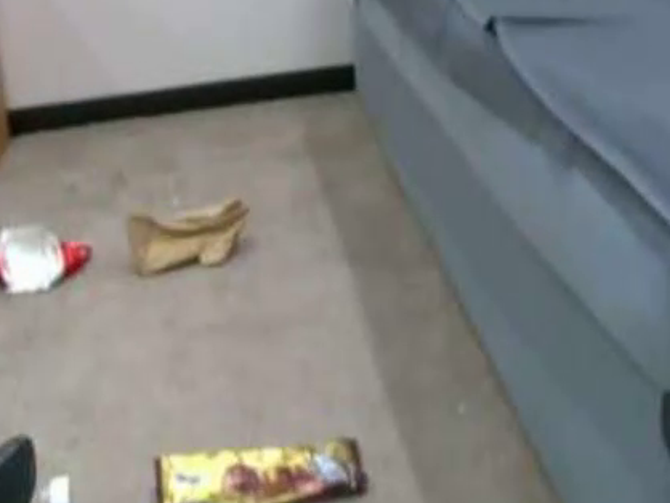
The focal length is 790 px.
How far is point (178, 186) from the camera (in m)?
1.489
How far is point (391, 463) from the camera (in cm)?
80.1
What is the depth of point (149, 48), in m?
1.827
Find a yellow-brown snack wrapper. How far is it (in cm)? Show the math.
Pixel: (221, 487)
Edges: (158, 492), (364, 474)
Span in the image = √((364 - 158)² + (492 - 474)²) = 207 px
Real span ≈ 20.0 cm
Distance from the camera = focal length × real span / span in the image = 790 × 20.0 / 207 = 76.3 cm
